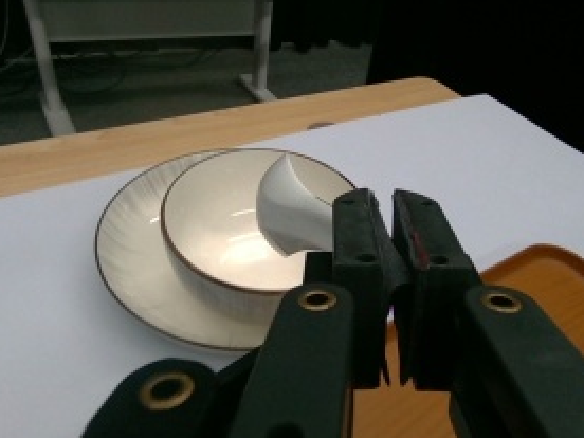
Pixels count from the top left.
Prompt: I'm trying to tell which is farther from the camera, the spot at (185, 214) or the spot at (26, 98).
Response: the spot at (26, 98)

Prompt: I'm trying to tell which is farther from the camera, the spot at (337, 153) or the spot at (331, 24).
Response: the spot at (331, 24)

Prompt: I'm trying to tell which is farther from the camera, the spot at (284, 68) or the spot at (515, 206).
Response: the spot at (284, 68)

Prompt: I'd like to know the distance between the spot at (329, 1) and the spot at (515, 206). Use cm.
Response: 219cm

Prompt: I want to know how far the spot at (329, 1) is from the camera. Use cm.
Response: 230cm

Prompt: I'm wondering how far the spot at (337, 153) is from the spot at (331, 24). Use cm.
Response: 219cm

